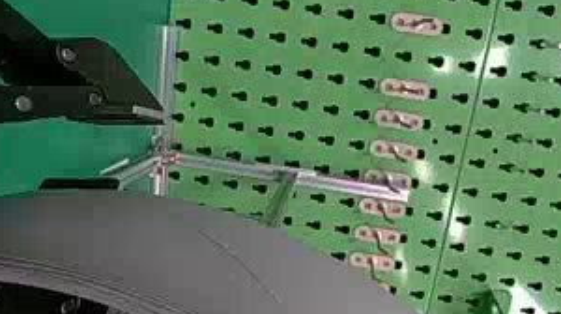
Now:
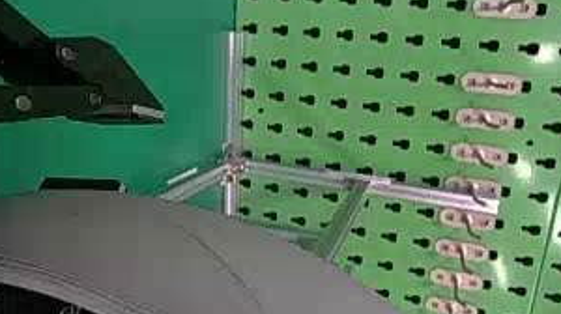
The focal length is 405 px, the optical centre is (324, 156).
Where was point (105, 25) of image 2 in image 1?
[49, 10]
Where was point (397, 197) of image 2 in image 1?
[323, 188]
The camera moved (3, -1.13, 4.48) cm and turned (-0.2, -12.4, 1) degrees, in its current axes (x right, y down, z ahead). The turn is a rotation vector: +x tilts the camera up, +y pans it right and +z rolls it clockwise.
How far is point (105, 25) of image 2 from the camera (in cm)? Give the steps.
Match in image 1: (49, 10)
Lens distortion: small
Without the rotation = (49, 10) rotated by (0.2, 12.4, -1) degrees = (160, 28)
Disparity in x = 160 − 105 = 55 px
Pixels from centre = 160 − 324 = -164 px
Depth = (focal length × move right − pixels from centre × move ahead) / disparity = (405 × 3 − (-164) × 4.48) / 55 = (1215 − (-734.72)) / 55 = 1949.72 / 55 = 35.4 cm
